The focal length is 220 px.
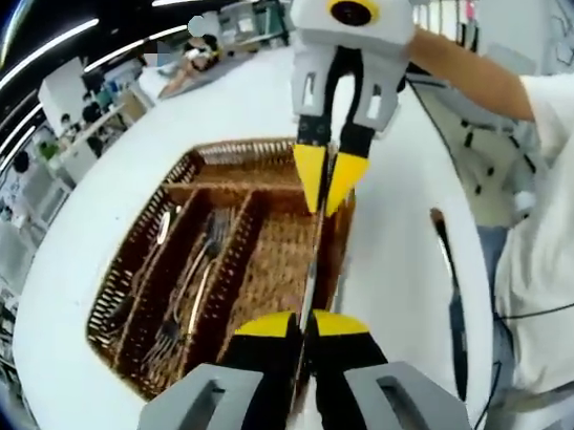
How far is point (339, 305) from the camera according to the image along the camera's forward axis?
0.20 metres

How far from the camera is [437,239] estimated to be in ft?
0.70

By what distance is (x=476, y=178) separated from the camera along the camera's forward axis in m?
1.11

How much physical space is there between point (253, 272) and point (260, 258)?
0.02 meters

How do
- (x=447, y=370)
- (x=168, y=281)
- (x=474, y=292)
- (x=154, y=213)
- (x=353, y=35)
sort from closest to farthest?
(x=353, y=35)
(x=447, y=370)
(x=474, y=292)
(x=168, y=281)
(x=154, y=213)

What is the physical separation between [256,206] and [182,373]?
0.641 ft

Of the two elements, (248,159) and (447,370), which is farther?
(248,159)

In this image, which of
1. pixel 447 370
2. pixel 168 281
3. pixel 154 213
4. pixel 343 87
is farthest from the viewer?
pixel 343 87

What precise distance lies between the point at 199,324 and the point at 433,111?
2509mm

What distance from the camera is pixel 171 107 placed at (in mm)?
807

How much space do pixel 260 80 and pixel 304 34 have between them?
74.9 centimetres

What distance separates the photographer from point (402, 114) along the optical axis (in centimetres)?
39.9

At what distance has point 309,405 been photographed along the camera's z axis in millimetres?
140

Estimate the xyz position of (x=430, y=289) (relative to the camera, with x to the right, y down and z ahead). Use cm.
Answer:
(14.5, 7.5, 18.1)

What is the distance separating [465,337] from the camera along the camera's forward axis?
0.14 metres

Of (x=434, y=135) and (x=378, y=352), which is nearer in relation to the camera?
(x=378, y=352)

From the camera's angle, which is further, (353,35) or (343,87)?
(343,87)

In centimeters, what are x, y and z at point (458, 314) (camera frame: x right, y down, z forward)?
(16.9, 9.8, 15.5)

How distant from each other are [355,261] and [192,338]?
17.5cm

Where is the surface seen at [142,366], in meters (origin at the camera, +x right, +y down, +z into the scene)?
(-0.165, 0.169, 0.166)

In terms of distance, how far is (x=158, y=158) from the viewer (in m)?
0.48

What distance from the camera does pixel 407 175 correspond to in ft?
0.94

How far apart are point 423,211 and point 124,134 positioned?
114.9 cm
